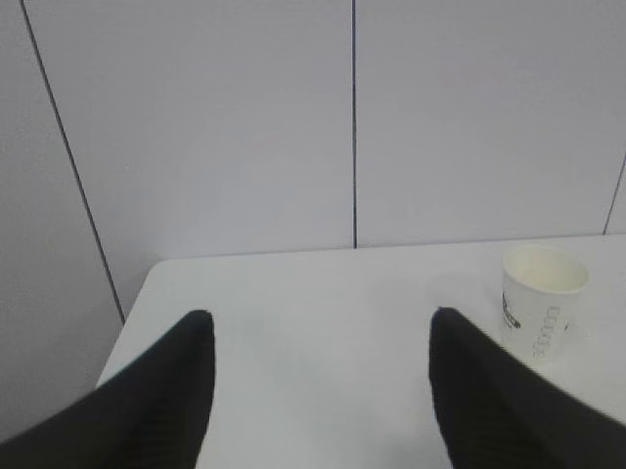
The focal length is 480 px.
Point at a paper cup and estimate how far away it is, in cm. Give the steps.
Pixel: (533, 319)
Edge pixels: (544, 361), (546, 245)
Span in pixels = √((546 − 544)² + (361 − 245)²) = 116 px
Actual span ≈ 12.9 cm
Distance from the camera = focal length × actual span ÷ span in pixels = 480 × 12.9 ÷ 116 = 53.4 cm
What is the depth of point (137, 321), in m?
0.648
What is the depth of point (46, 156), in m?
0.683
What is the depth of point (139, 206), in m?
0.731
